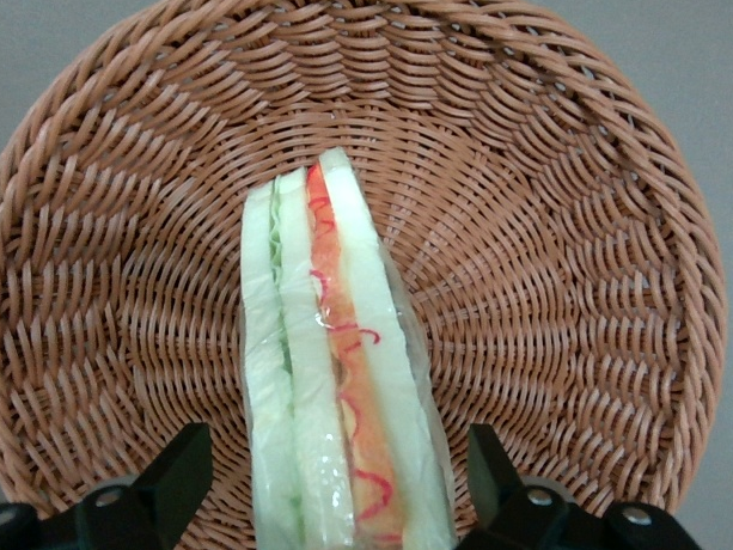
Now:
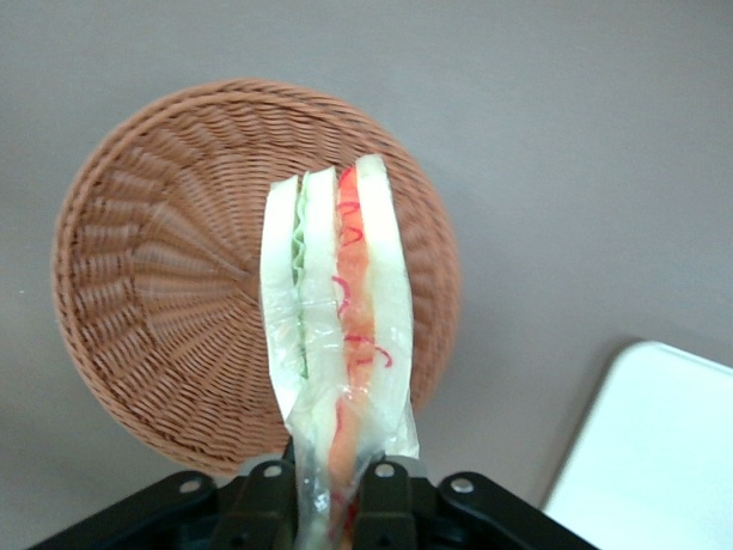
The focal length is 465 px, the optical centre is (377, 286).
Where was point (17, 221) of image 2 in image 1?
out of view
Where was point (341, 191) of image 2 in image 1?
moved
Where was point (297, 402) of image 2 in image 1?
moved
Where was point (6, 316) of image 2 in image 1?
out of view
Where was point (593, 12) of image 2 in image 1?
out of view
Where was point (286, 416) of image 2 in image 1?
moved
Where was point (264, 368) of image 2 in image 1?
hidden
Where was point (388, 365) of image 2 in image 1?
moved
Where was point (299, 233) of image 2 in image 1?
moved
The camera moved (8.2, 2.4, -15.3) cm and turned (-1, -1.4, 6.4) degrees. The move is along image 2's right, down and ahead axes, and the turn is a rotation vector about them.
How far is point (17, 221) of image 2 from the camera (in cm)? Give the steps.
Same point in image 1: out of view, so can't triangulate
Depth ≈ 37.6 cm
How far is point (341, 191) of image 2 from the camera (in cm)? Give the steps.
Same point in image 1: it moved, so can't triangulate
Depth ≈ 17.0 cm
